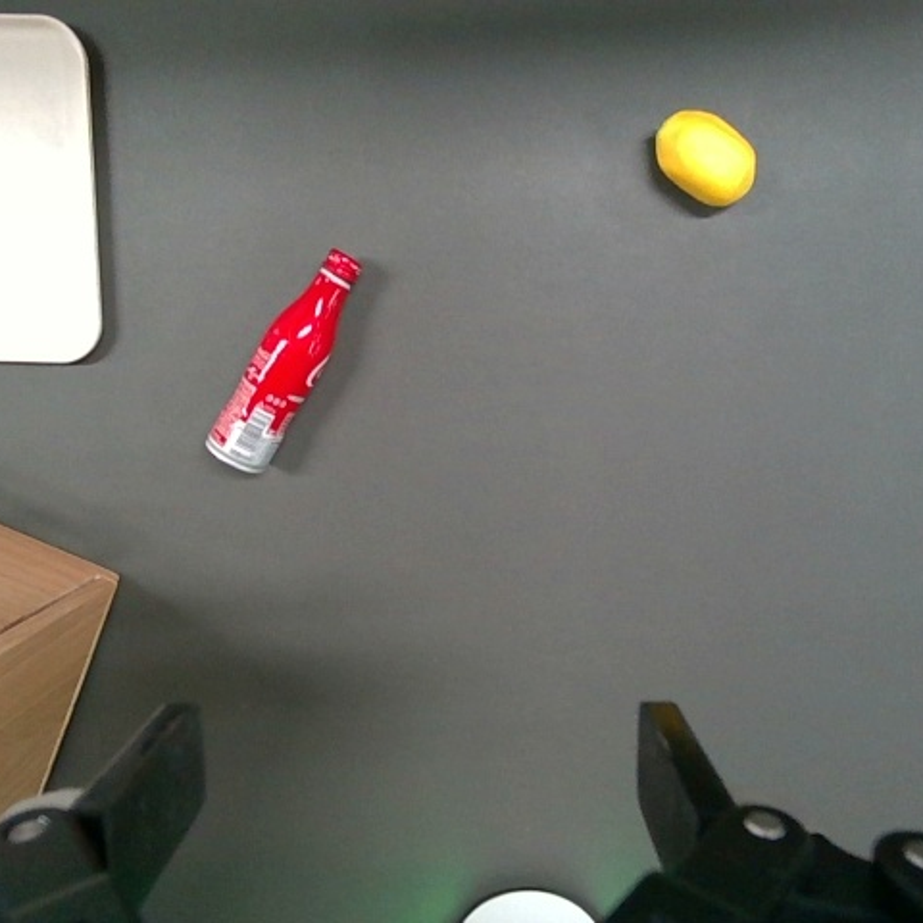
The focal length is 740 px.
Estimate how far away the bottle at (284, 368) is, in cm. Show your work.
Real size ≈ 18.7 cm
Edge pixels: (230, 463), (348, 256)
Apparent size = √((348 - 230)² + (463 - 256)²) = 238 px
Distance = focal length × real size / apparent size = 740 × 18.7 / 238 = 58.1 cm
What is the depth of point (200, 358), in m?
0.623
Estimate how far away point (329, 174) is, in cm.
59.7
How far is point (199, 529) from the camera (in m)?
0.648
